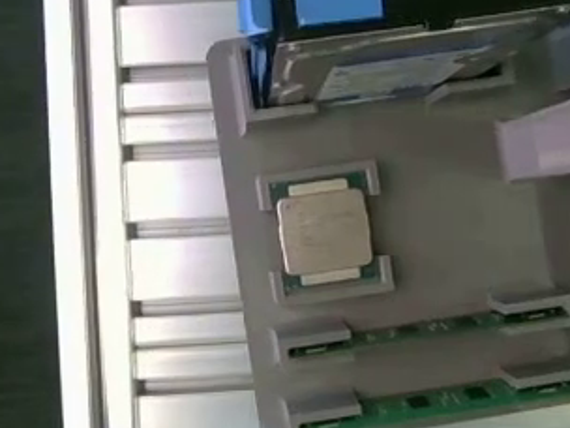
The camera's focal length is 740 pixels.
**Question:** Need depth of the point at column 180, row 415 from the camera. Use m.
**Answer:** 0.378 metres

**Question:** How far from the camera would you say the outer ram stick at pixel column 443, row 400 is in m?
**Answer:** 0.365 metres

**Question:** What's the straight distance from the point at column 387, row 267 over to the outer ram stick at pixel column 443, row 400 in m?
**Answer:** 0.071 metres

**Question:** What distance separates the point at column 327, row 17 from the camera in m?
**Answer:** 0.221 metres

